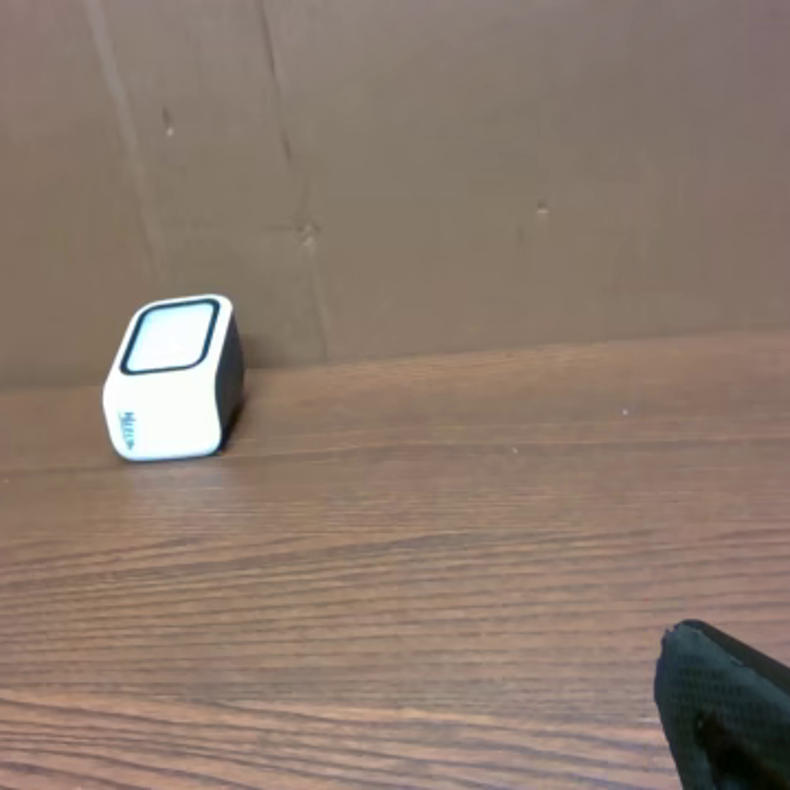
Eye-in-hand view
<question>The white barcode scanner is on the left or the right of the end effector? Answer in a sentence.</question>
<answer>Horizontally, the white barcode scanner is offset from the gripper to the left.</answer>
<question>Tell me the along-axis distance from the gripper's tips to the white barcode scanner. Report lengths in mm. Answer in a sentence.</question>
<answer>Along where the gripper points, the separation between its tips and the white barcode scanner is 400 millimetres.</answer>
